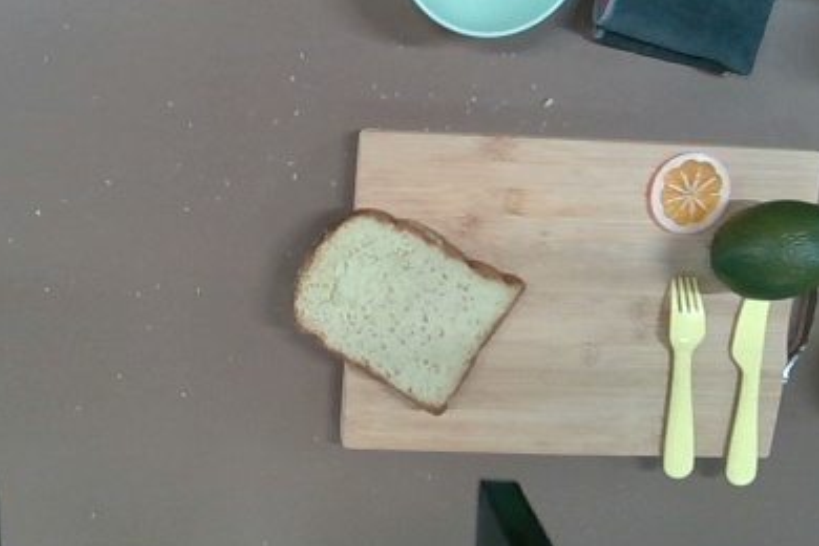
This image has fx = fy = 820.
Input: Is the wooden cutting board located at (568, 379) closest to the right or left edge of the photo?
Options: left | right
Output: right
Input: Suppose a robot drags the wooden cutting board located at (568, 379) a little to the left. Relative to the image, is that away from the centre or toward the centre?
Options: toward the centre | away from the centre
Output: toward the centre
